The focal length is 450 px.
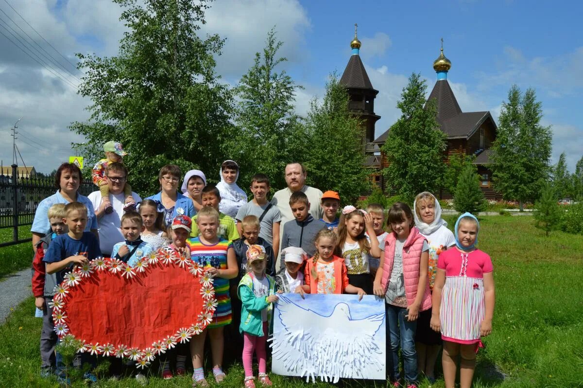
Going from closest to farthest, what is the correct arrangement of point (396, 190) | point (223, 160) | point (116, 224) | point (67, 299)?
point (67, 299) → point (116, 224) → point (223, 160) → point (396, 190)

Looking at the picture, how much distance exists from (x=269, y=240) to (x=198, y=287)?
1.25 meters

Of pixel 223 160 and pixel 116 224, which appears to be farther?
pixel 223 160

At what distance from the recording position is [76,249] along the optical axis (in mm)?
4047

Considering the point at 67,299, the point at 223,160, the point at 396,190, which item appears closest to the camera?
the point at 67,299

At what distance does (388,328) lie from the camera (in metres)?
4.24

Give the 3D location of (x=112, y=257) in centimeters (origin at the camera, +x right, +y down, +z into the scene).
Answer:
(-180, 64, 448)

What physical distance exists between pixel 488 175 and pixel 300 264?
152 ft

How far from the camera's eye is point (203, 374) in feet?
13.9

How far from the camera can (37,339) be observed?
17.3ft

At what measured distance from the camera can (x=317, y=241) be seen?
14.0 ft

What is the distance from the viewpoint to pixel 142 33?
18.8 meters

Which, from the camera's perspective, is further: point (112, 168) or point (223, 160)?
point (223, 160)

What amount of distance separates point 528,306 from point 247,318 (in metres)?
4.85

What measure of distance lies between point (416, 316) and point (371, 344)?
0.48 meters

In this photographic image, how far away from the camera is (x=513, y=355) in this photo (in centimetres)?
495

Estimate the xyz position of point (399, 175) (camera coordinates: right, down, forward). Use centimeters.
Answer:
(768, -133, 3183)

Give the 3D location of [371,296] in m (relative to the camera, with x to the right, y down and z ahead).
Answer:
(0.74, 0.95, 4.12)

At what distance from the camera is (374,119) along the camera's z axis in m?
53.3

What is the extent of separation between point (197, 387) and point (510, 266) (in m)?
9.48

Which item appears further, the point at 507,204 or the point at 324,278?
the point at 507,204

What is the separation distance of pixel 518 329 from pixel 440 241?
2511 mm

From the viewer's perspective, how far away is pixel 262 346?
4.30m
